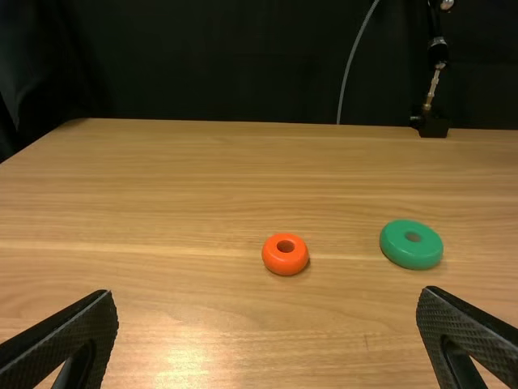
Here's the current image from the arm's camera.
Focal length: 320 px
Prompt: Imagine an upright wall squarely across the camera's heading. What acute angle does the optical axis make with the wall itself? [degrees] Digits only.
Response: 56

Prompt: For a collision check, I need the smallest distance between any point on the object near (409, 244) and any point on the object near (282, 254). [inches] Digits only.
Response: 3.0

